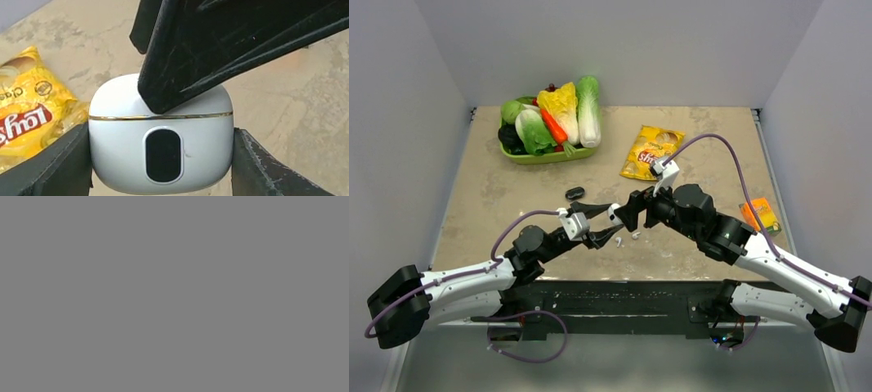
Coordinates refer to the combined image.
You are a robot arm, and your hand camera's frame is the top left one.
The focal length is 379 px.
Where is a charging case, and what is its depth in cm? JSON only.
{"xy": [162, 153], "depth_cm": 12.9}
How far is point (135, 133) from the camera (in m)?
0.129
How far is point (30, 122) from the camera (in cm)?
51.1
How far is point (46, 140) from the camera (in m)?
0.449
